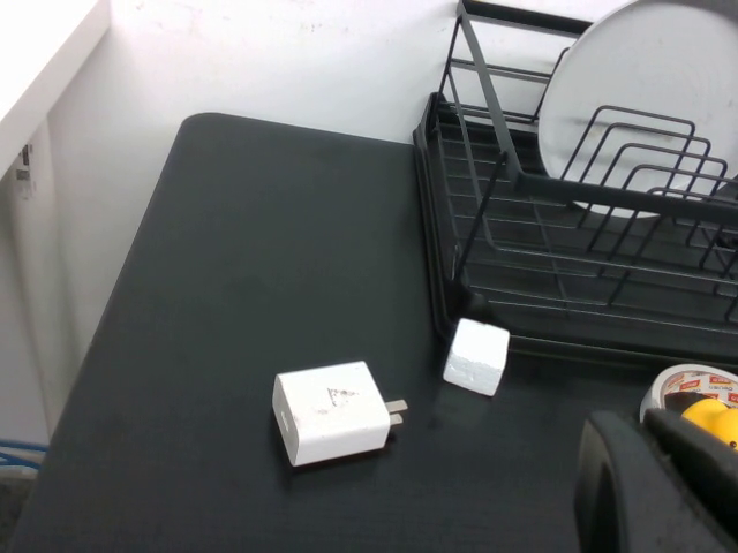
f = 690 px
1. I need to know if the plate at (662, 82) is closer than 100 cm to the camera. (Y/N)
Y
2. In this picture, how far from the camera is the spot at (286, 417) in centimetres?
38.3
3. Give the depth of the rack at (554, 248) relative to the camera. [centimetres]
56.5
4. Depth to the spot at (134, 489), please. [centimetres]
35.1
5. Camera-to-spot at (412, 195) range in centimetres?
62.7
